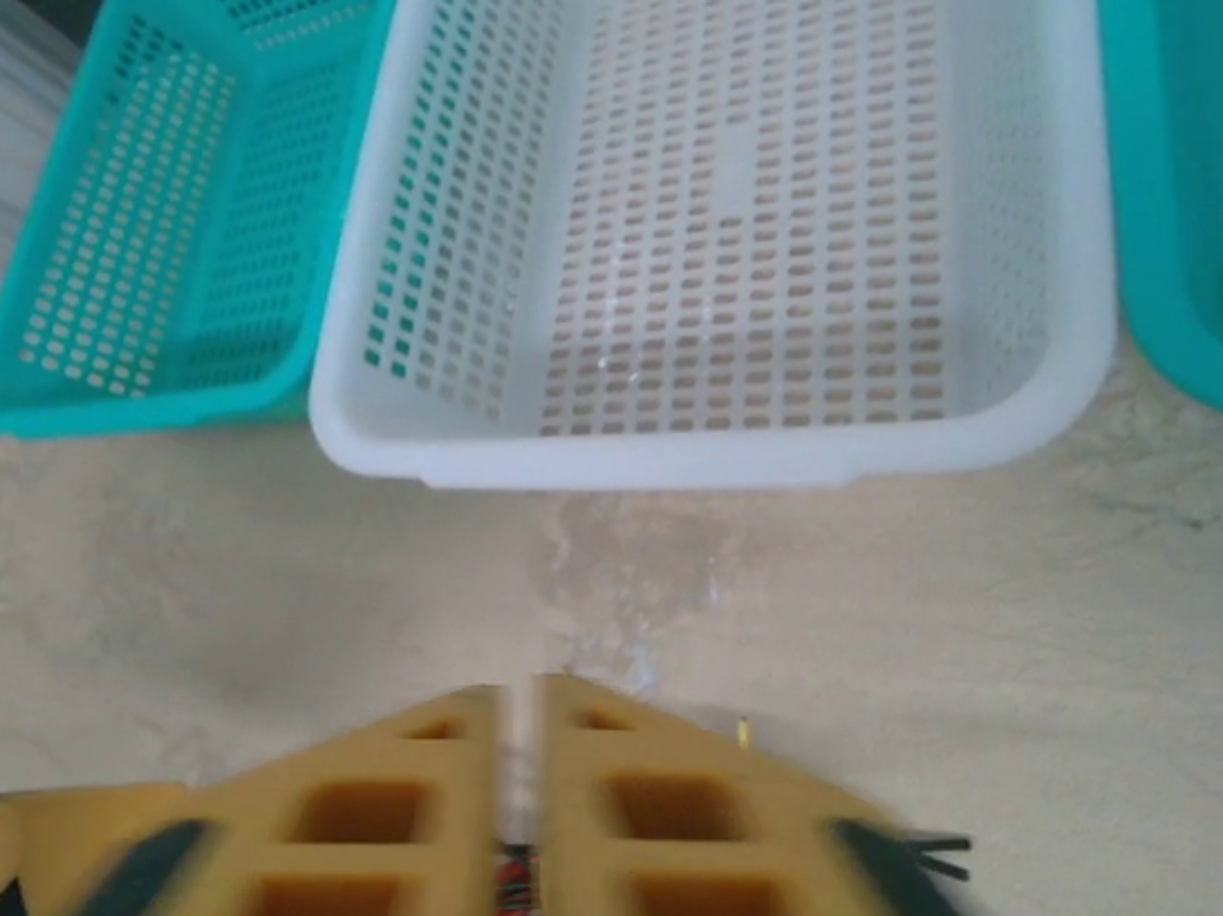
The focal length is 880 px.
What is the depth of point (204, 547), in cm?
50.0
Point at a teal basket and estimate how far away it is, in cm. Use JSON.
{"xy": [166, 285], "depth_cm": 57.8}
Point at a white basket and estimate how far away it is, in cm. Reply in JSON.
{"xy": [733, 184], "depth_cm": 40.2}
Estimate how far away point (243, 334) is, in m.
0.544
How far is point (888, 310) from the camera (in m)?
0.345
